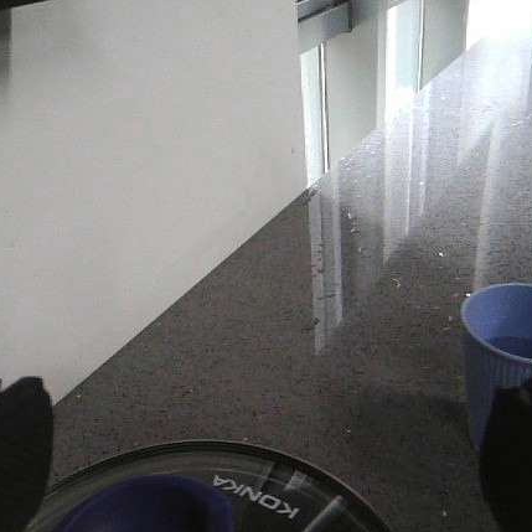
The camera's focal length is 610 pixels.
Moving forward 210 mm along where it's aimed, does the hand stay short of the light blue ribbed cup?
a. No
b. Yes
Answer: b. Yes
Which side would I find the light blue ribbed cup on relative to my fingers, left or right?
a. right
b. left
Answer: a. right
